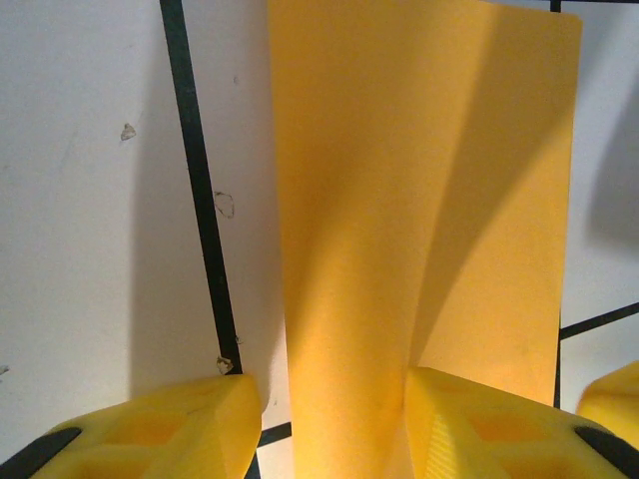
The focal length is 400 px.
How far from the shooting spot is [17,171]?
6.9cm

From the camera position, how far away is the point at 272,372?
0.301 ft

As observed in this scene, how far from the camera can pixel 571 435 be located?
62 mm

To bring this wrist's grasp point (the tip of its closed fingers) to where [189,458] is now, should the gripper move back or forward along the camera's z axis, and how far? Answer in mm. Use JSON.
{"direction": "back", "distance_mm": 36}

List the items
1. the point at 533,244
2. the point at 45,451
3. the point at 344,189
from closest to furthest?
the point at 45,451 → the point at 344,189 → the point at 533,244

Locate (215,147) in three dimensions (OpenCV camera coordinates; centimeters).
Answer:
(-2.1, -1.9, 8.0)

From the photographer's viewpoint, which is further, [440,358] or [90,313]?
[440,358]

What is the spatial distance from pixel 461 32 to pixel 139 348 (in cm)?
10.4

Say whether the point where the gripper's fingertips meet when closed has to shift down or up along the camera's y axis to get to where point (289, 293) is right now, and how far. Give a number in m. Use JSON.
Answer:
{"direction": "up", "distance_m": 0.023}

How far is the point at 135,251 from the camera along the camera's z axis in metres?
0.078

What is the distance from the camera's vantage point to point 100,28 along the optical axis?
7.0 centimetres

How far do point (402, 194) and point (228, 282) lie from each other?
0.045m

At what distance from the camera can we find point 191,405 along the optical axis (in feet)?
0.235

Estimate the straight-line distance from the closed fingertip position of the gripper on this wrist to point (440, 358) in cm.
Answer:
3.5

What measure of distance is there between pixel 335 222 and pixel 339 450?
57 millimetres

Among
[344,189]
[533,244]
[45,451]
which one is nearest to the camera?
[45,451]

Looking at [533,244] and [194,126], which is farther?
[533,244]

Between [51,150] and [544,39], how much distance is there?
121 mm

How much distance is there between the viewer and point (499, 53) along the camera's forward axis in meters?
0.101

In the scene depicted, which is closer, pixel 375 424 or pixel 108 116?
pixel 108 116

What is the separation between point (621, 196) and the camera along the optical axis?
0.413 ft

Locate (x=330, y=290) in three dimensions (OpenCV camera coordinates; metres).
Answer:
(0.003, 0.011, 0.090)

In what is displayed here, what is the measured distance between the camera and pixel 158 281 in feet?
0.262

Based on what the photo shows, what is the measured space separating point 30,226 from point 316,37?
0.218 feet

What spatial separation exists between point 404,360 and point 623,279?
0.290ft

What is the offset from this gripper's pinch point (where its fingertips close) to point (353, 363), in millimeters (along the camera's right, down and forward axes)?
(7, -5, 1)

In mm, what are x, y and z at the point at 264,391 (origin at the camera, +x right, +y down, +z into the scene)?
(-12, 35, 92)
